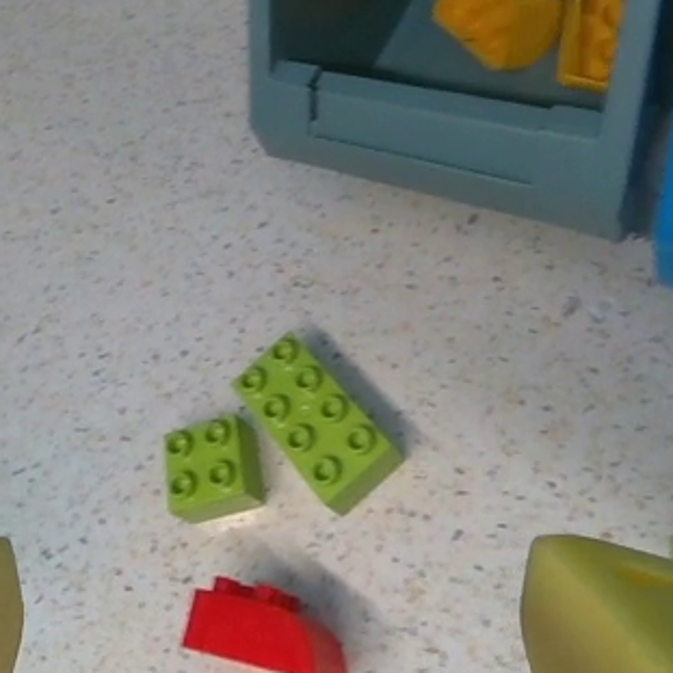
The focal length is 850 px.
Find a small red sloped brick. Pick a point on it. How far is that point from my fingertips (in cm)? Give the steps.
Where the fingertips would meet: at (268, 578), depth: about 9.3 cm
Small red sloped brick: at (265, 630), depth: about 26.7 cm
Forward = object depth - fingertip depth = 26.7 - 9.3 = 17.4 cm
Right of the fingertips: about 0.1 cm
Down from the fingertips: about 8.1 cm
Distance = sqrt(forward^2 + right^2 + down^2) = sqrt(17.4^2 + 0.1^2 + 8.1^2) = 19.2 cm
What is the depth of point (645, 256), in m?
0.31
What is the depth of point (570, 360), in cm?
29.9
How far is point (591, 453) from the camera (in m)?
0.28
